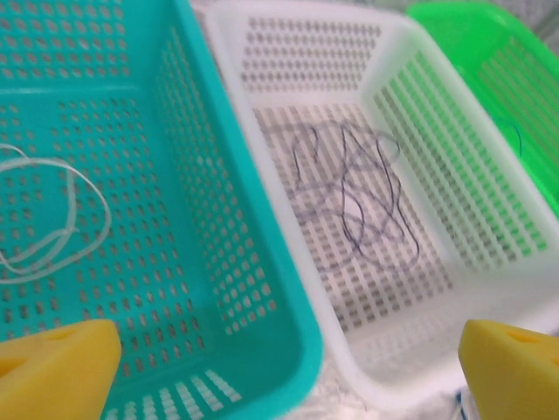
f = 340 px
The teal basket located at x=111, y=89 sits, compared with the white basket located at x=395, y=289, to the left in the photo.
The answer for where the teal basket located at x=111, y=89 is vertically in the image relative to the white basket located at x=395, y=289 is up.
